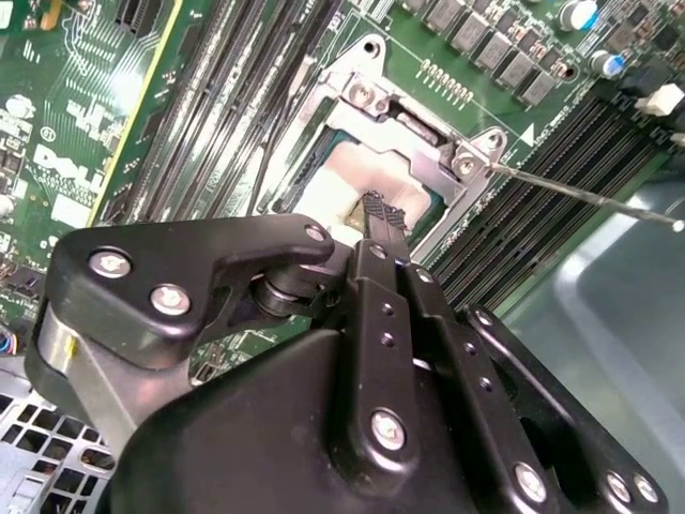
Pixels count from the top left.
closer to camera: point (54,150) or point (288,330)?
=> Should be point (54,150).
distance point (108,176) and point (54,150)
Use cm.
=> ~4.9 centimeters
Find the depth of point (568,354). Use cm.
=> About 16.3 centimeters from the camera.
